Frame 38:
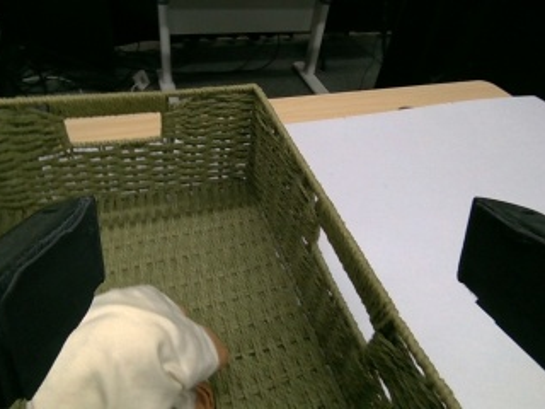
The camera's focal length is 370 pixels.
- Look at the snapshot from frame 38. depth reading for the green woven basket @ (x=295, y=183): 10.8 inches
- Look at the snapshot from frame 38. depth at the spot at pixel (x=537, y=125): 23.5 inches
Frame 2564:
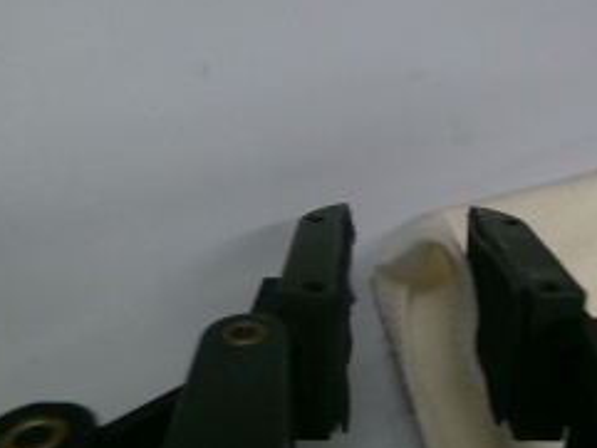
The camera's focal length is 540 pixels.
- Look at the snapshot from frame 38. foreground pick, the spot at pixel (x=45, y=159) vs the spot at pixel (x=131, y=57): the spot at pixel (x=45, y=159)
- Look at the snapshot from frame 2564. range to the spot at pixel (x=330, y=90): 5.3 inches
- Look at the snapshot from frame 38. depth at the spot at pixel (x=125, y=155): 13.3 inches
